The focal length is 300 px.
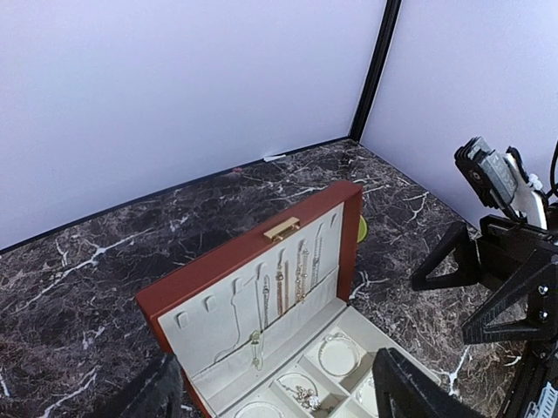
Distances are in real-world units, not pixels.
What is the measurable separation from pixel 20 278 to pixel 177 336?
382mm

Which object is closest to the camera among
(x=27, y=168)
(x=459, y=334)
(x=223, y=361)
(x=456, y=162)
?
(x=456, y=162)

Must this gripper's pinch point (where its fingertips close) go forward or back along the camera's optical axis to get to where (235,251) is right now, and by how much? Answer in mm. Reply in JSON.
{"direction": "forward", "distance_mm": 119}

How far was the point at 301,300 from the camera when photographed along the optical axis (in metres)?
0.316

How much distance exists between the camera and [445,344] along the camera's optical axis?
1.302 ft

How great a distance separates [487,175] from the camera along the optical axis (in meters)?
0.171

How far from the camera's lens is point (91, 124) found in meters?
0.422

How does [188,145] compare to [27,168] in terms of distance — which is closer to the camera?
[27,168]

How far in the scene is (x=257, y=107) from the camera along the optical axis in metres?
0.641

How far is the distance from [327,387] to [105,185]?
19.79 inches

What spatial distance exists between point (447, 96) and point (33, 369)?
1.025m

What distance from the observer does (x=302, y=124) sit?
2.540ft

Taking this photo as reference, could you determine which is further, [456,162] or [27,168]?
[27,168]

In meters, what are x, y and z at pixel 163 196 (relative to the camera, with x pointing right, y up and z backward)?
(-0.215, 0.027, -0.569)

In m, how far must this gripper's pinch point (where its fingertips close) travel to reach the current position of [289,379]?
0.295

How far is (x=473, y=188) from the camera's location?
0.667ft

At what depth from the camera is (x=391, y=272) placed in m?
0.504

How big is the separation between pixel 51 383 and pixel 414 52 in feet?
3.425

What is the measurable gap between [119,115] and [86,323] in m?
0.339

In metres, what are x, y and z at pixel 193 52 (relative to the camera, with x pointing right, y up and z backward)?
(-0.137, 0.278, -0.466)

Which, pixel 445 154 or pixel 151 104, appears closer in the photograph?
pixel 151 104

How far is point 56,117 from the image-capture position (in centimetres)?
37.4

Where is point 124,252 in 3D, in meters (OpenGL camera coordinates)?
(-0.244, -0.071, -0.451)

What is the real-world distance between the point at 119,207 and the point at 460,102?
33.37 inches

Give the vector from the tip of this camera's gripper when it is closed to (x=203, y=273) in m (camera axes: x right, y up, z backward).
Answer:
(-0.048, 0.012, -0.101)

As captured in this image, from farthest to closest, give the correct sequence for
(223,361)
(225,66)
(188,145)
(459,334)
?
1. (188,145)
2. (225,66)
3. (459,334)
4. (223,361)

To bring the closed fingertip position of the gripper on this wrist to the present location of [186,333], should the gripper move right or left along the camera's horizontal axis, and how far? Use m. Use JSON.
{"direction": "left", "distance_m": 0.068}
